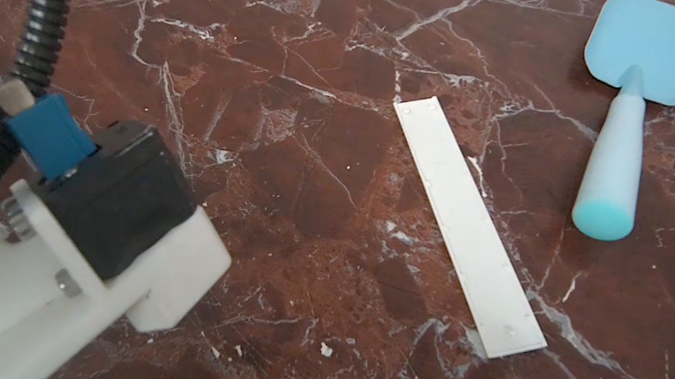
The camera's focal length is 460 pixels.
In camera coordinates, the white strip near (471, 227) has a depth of 249mm.
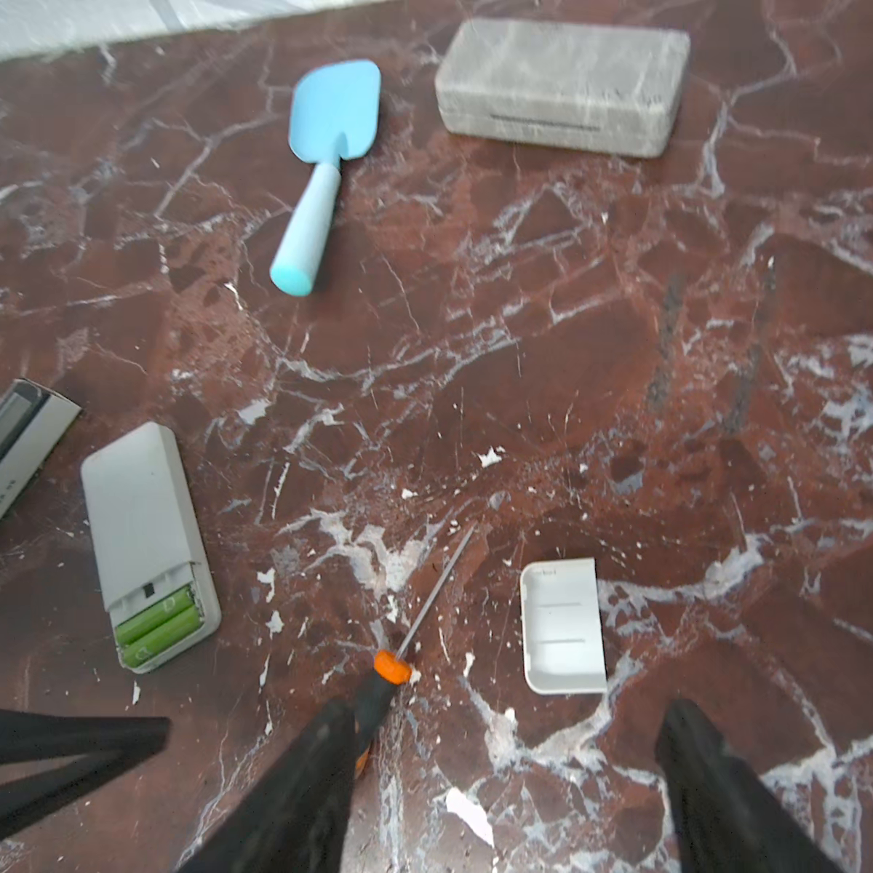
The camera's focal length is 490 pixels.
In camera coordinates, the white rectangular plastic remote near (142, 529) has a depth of 280mm.
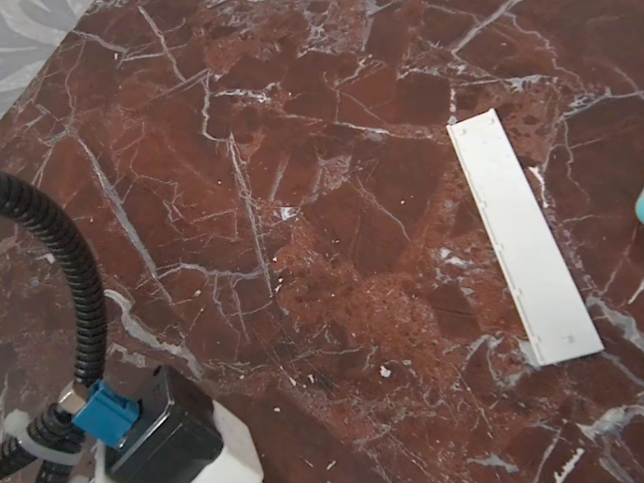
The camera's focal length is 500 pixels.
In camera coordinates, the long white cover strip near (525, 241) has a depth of 272mm.
